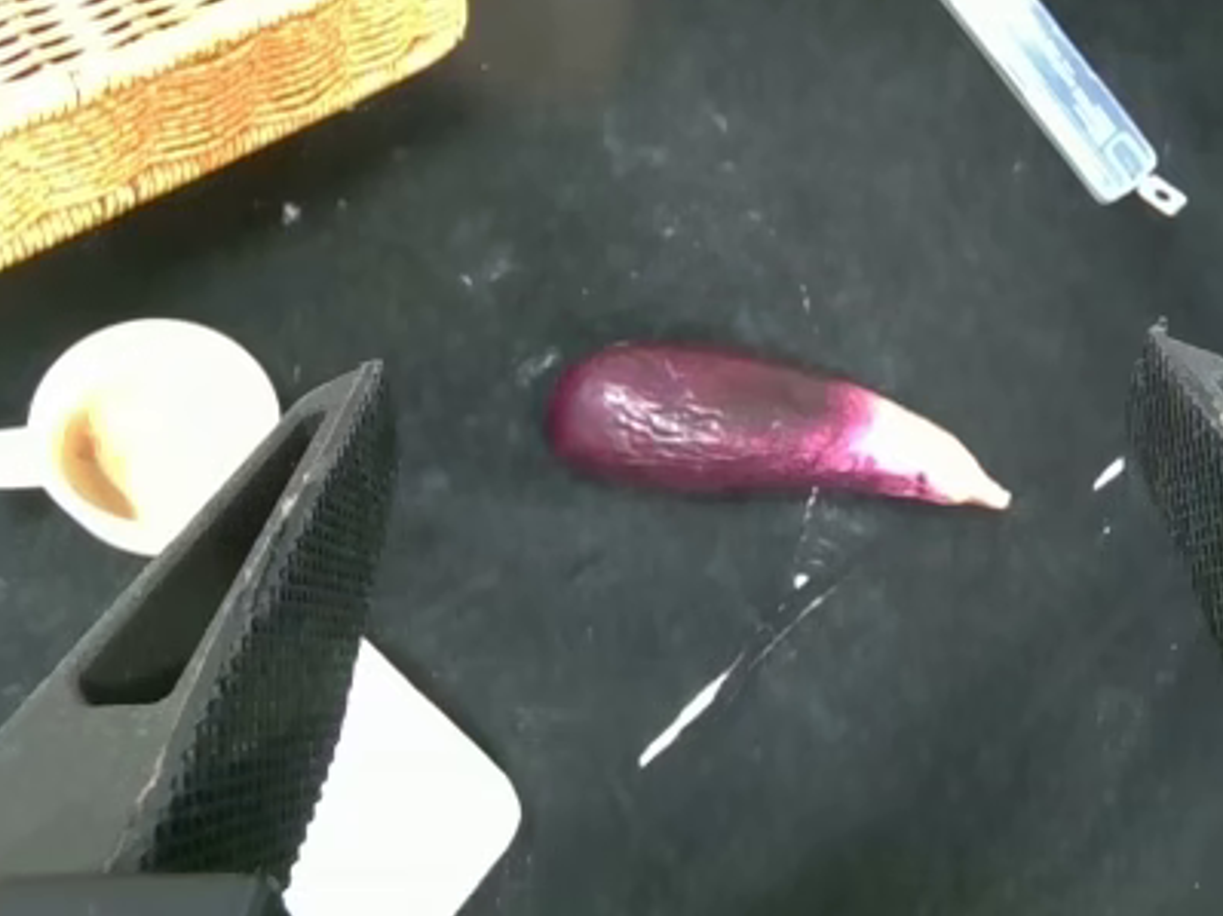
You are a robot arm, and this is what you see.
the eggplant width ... 1.6 in
